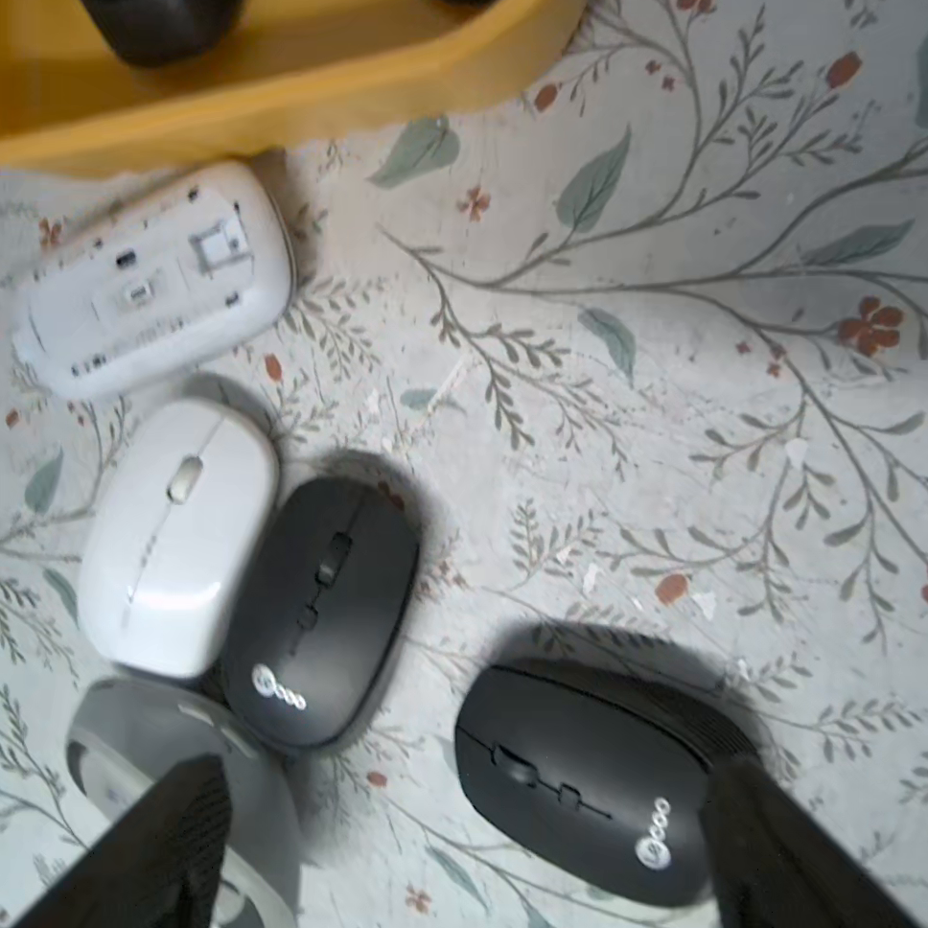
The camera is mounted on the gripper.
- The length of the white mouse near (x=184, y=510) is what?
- Approx. 9.5 centimeters
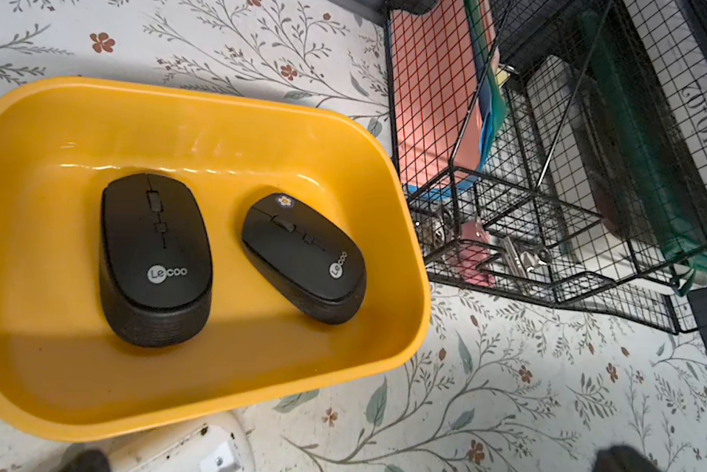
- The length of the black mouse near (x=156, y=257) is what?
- Approx. 9.5 centimeters
